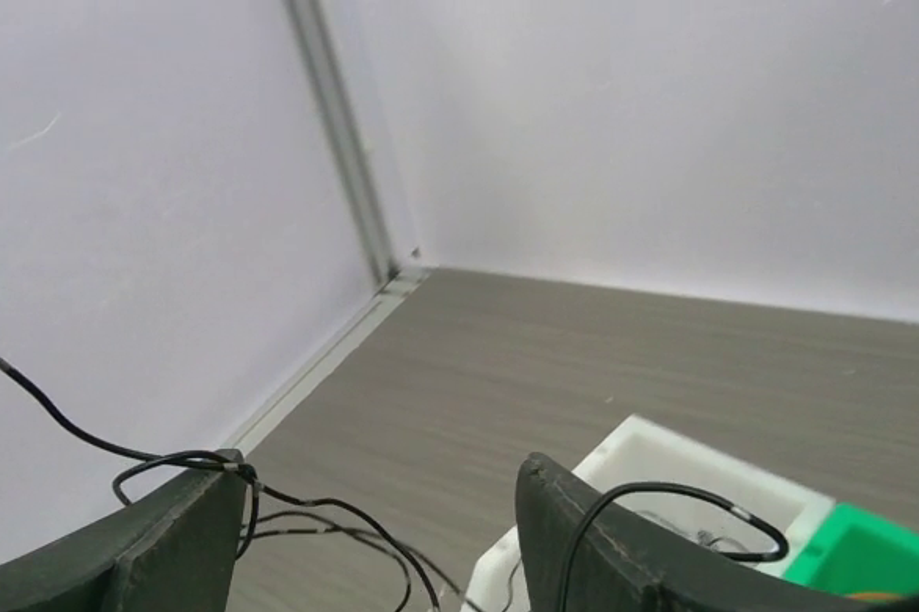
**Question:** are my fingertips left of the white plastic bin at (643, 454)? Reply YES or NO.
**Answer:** YES.

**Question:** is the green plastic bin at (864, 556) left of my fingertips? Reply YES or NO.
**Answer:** NO.

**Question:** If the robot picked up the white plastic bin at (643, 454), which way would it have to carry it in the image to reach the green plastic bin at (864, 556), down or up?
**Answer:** down

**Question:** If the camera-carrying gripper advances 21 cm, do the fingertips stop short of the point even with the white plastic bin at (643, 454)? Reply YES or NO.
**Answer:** NO.

